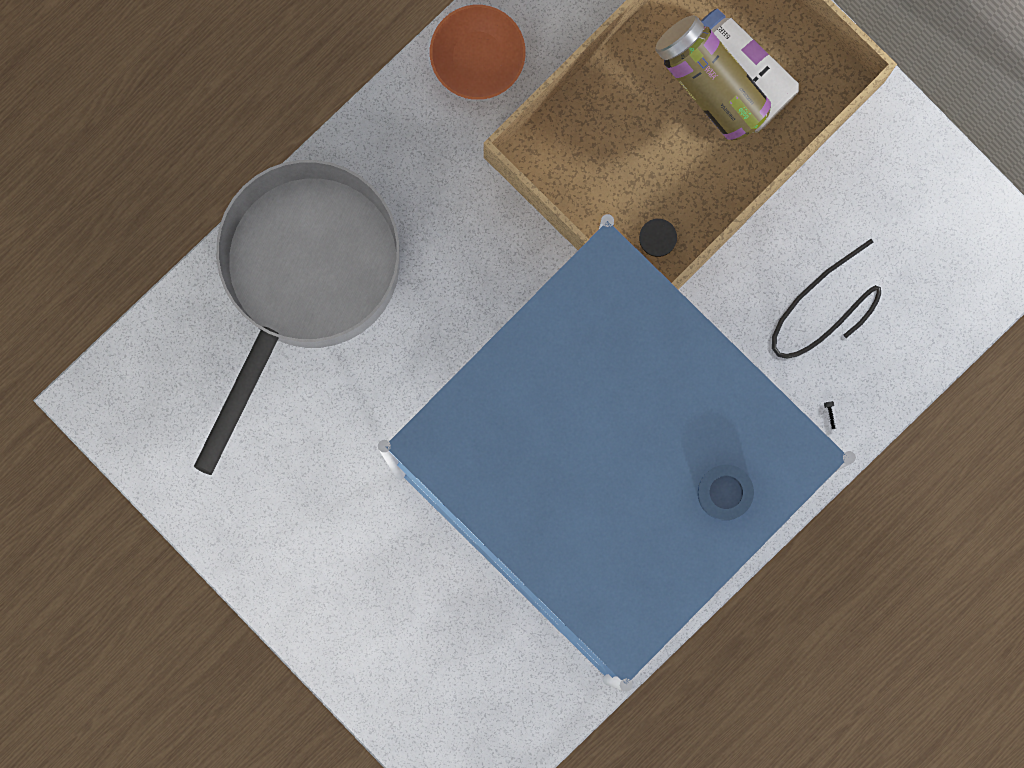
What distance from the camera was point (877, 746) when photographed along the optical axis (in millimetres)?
4907

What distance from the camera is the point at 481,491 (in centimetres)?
344.3

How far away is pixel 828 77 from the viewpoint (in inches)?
158.93

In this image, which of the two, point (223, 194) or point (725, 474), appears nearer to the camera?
point (725, 474)

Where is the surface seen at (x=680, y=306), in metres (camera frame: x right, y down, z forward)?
(0.162, -0.075, 3.457)

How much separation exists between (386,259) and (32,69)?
1.126 m

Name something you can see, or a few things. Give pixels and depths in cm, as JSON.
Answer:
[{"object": "bowl", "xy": [477, 52], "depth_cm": 403.6}]

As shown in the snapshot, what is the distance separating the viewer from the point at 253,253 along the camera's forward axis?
13.185ft

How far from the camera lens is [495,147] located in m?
3.912

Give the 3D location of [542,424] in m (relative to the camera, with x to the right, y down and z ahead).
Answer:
(0.029, 0.039, 3.448)

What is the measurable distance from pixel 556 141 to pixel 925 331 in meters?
0.465

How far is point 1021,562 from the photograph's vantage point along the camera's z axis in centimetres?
492.6

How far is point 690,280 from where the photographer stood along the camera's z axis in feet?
13.197

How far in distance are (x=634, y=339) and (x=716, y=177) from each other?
2.014 feet

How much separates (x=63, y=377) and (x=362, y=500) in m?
0.362

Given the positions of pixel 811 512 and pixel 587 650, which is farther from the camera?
pixel 811 512

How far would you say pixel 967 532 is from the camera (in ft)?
16.169

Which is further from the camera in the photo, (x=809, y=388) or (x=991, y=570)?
(x=991, y=570)
